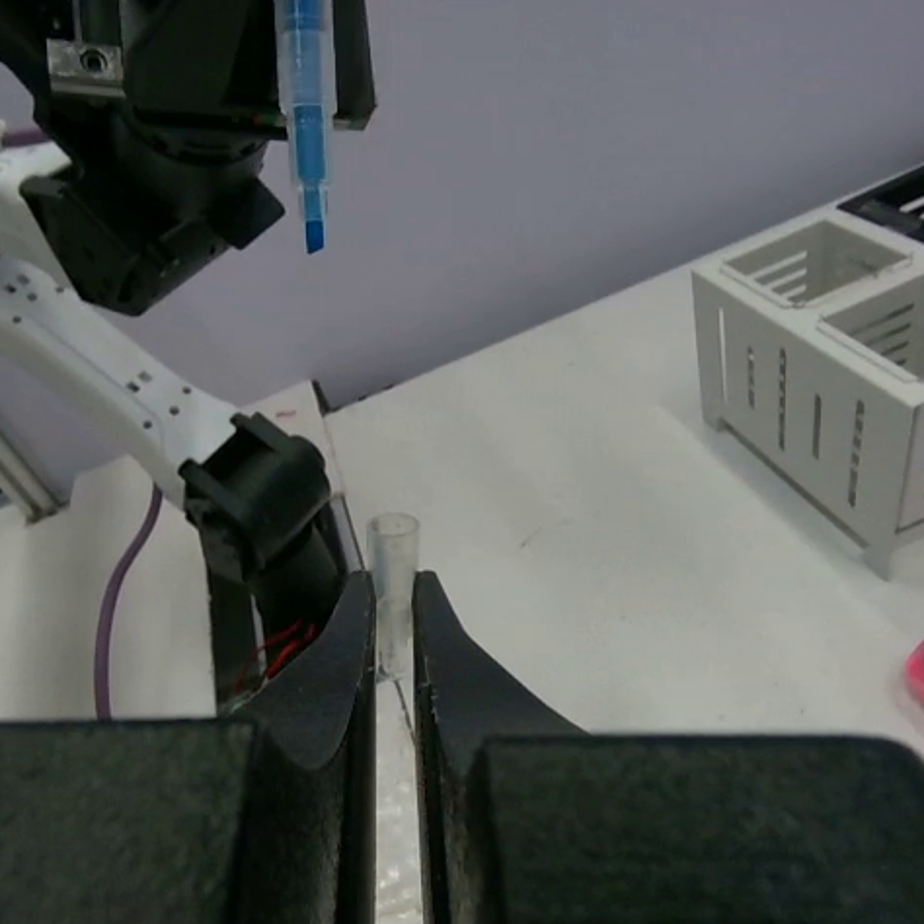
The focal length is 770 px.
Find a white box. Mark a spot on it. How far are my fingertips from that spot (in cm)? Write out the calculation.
Where the fingertips would meet: at (398, 572), depth ≈ 14.9 cm
White box: at (854, 346), depth ≈ 39.7 cm
Forward = object depth - fingertip depth = 39.7 - 14.9 = 24.8 cm
Right of the fingertips ≈ 23.6 cm
Down from the fingertips ≈ -8.8 cm
Straight-line distance = √(forward² + right² + down²) = √(24.8² + 23.6² + (-8.8)²) = 35.3 cm
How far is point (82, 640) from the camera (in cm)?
61.2
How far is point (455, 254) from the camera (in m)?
0.746
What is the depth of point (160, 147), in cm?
24.6
